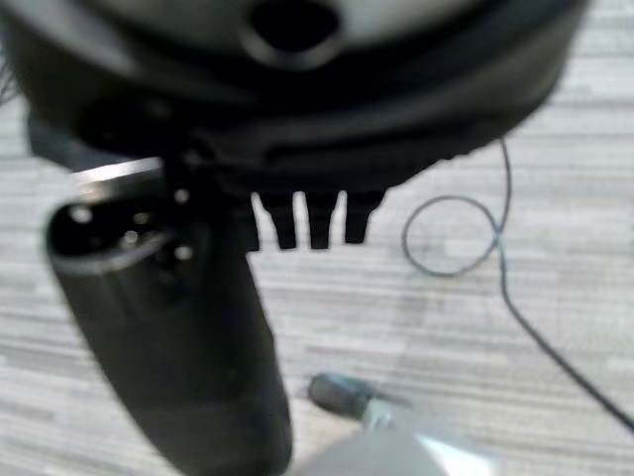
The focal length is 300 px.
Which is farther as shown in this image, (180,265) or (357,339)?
(357,339)

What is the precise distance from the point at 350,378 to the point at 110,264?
572 millimetres

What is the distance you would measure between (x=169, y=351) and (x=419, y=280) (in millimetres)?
556

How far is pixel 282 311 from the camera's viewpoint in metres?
0.618

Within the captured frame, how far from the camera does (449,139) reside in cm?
6.2

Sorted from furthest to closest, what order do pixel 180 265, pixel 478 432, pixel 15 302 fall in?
pixel 15 302, pixel 478 432, pixel 180 265

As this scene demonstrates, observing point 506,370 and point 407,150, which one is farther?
point 506,370

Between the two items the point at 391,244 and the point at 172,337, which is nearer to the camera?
the point at 172,337

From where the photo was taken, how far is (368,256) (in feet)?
1.969

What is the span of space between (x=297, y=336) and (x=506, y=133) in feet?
1.907

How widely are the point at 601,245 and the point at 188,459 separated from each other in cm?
70.0

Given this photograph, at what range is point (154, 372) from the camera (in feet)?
0.221

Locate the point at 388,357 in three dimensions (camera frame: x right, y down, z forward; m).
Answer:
(0.133, 0.204, 0.556)

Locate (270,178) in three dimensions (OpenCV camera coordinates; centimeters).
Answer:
(-1.1, -1.6, 6.9)

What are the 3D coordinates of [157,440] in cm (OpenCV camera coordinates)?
(-4.3, 5.2, 8.0)

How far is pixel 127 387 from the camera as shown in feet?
0.224

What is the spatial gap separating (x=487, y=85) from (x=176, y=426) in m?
0.104

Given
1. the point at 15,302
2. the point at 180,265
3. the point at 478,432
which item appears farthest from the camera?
the point at 15,302

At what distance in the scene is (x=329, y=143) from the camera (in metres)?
0.061

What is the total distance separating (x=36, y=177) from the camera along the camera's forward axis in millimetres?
900

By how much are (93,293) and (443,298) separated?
22.74 inches

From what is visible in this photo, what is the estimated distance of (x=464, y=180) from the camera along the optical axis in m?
0.591

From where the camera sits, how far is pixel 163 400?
72 millimetres
